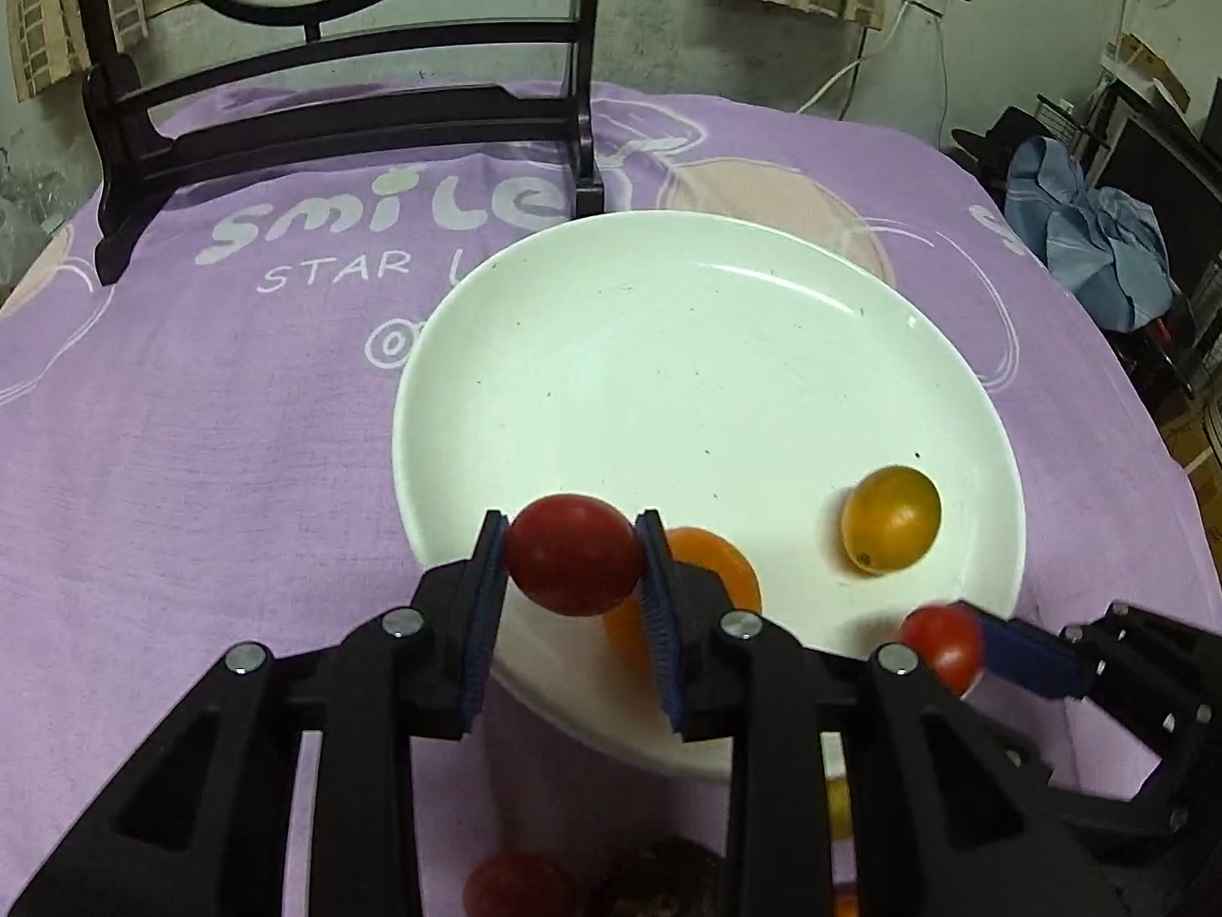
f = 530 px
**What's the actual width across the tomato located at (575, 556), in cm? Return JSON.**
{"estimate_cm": 2.9}

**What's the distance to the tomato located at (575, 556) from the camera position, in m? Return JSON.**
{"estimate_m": 0.102}

